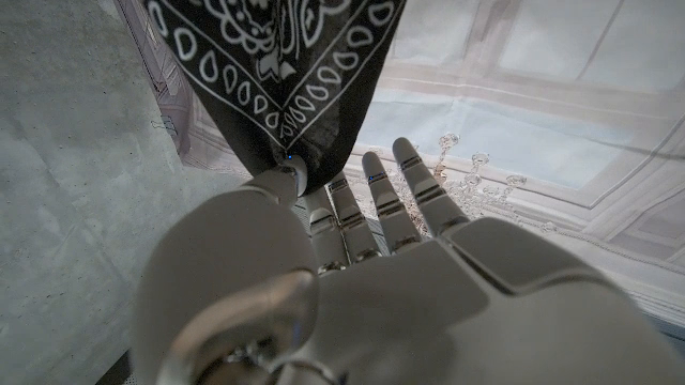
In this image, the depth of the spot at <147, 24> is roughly 0.522 meters.
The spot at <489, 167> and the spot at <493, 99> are 0.099 meters apart.
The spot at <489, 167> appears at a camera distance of 0.355 meters.
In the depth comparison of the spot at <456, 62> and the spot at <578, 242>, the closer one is the spot at <456, 62>.
